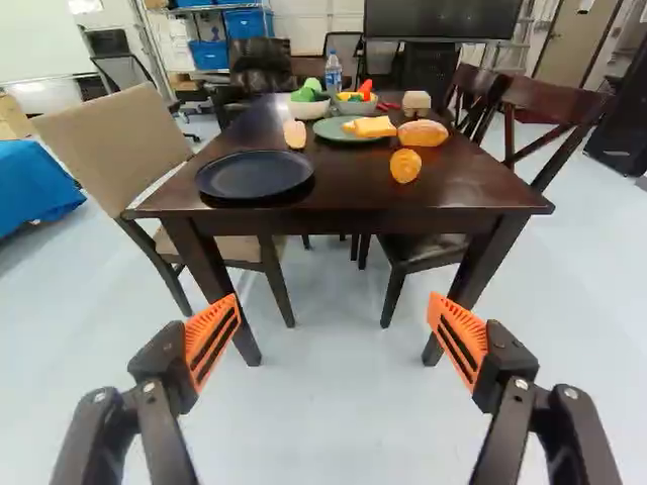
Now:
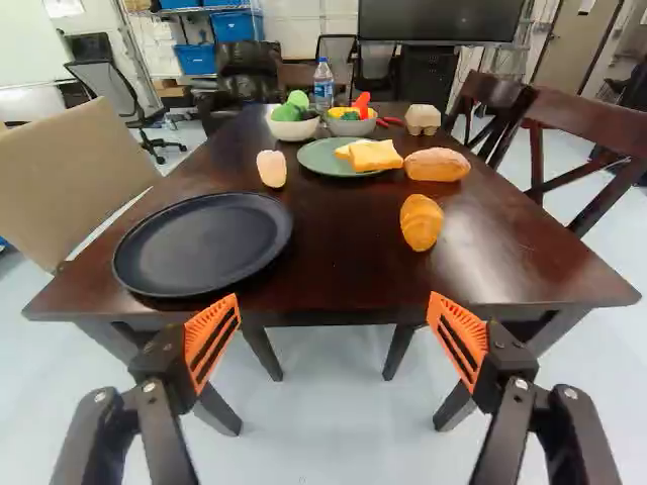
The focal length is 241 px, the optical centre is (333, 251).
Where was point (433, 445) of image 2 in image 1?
[421, 377]
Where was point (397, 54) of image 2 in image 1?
[401, 50]
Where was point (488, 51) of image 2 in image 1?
[489, 48]
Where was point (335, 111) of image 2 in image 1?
[343, 95]
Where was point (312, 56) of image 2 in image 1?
[320, 52]
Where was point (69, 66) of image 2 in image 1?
[95, 59]
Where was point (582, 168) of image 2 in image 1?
[543, 138]
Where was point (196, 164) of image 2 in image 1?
[231, 135]
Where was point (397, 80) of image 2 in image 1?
[401, 76]
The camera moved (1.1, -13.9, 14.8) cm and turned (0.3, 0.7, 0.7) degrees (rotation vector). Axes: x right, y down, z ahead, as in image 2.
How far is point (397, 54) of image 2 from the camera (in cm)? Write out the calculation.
Match in image 1: (401, 50)
Lens distortion: small
Corrected for the turn = (401, 50) rotated by (-0.3, -0.7, -0.7) degrees = (395, 52)
Disparity in x = 395 - 397 = -2 px, too small to triangulate
Depth: about 310.1 cm
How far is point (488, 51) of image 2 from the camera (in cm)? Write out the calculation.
Match in image 1: (489, 48)
Lens distortion: small
Corrected for the turn = (489, 48) rotated by (-0.3, -0.7, -0.7) degrees = (482, 50)
Disparity in x = 482 - 488 = -6 px, too small to triangulate
Depth: about 323.5 cm
